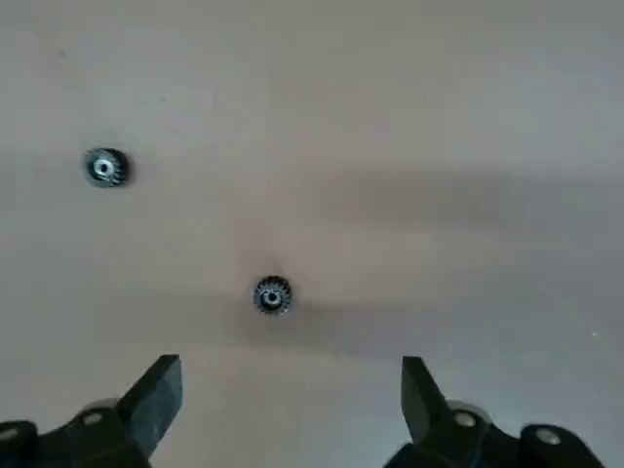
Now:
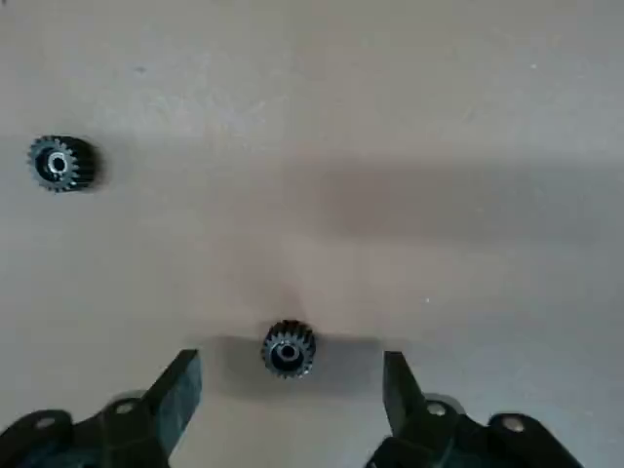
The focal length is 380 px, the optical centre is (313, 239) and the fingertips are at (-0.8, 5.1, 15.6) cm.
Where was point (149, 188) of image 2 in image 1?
[169, 186]
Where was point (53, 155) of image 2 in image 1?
[100, 162]
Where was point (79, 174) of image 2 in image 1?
[120, 175]
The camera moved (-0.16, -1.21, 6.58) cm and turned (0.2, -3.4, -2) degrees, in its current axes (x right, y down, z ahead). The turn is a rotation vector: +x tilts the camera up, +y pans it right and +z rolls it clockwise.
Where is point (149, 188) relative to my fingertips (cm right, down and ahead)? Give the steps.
Same point in image 1: (169, 186)
Lens distortion: small
With the camera's turn undone = (169, 186) rotated by (-0.2, 3.4, 2) degrees = (196, 184)
Disparity in x = 196 − 149 = 47 px
Pixels from centre = 196 − 313 = -117 px
Depth = (focal length × move right − pixels from centre × move ahead) / disparity = (380 × (-0.16) − (-117) × 6.58) / 47 = (-60.8 − (-769.86)) / 47 = 709.06 / 47 = 15.1 cm
Right of the camera = (x − centre x) × depth / focal length = (149 − 313) × 15.1 / 380 = -6.5 cm
Down from the camera = (y − centre y) × depth / focal length = (188 − 239) × 15.1 / 380 = -2.0 cm
From the fingertips = (right, down, depth) − fingertips = (-6.5, -2.0, 15.1) − (-0.8, 5.1, 15.6) = (-5.7, -7.1, -0.5) cm
Is that point where the fingertips would close? no
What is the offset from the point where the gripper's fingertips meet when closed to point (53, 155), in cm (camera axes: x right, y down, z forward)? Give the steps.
Same point in image 1: (100, 162)
Lens distortion: small
With the camera's turn undone = (100, 162) rotated by (-0.2, 3.4, 2) degrees = (132, 159)
Disparity in x = 132 − 53 = 79 px
Pixels from centre = 132 − 313 = -181 px
Depth = (focal length × move right − pixels from centre × move ahead) / disparity = (380 × (-0.16) − (-181) × 6.58) / 79 = (-60.8 − (-1190.98)) / 79 = 1130.18 / 79 = 14.3 cm
Right of the camera = (x − centre x) × depth / focal length = (53 − 313) × 14.3 / 380 = -9.8 cm
Down from the camera = (y − centre y) × depth / focal length = (155 − 239) × 14.3 / 380 = -3.2 cm
From the fingertips = (right, down, depth) − fingertips = (-9.8, -3.2, 14.3) − (-0.8, 5.1, 15.6) = (-9.0, -8.3, -1.3) cm
Is that point where the fingertips would close? no
